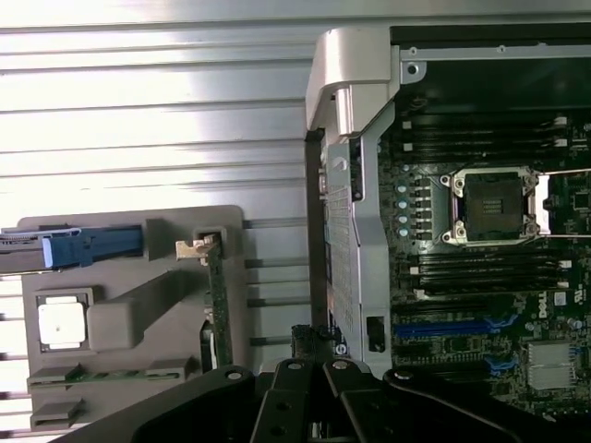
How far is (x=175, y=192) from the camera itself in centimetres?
36.2

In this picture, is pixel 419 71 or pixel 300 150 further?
pixel 300 150

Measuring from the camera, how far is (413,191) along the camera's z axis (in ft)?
1.142

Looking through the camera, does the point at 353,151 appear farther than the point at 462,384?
No

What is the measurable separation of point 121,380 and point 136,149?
0.222 m

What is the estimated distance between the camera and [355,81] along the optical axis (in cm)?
19.6

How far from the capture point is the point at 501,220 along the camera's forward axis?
350 mm

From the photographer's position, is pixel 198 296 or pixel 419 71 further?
pixel 198 296

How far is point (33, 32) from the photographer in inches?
13.97

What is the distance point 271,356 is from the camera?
36.9cm

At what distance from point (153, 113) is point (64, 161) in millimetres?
102

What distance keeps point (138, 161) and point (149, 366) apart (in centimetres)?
20.0

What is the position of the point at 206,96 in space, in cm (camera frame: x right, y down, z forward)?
(-8.7, -12.8, 35.8)

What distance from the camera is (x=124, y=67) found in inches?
14.02

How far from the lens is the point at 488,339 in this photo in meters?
0.355

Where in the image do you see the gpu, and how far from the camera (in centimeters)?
(220,309), 30.1 centimeters

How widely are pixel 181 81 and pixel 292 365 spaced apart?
1.075 ft

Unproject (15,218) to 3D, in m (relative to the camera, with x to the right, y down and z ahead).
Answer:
(-0.280, -0.007, 0.360)
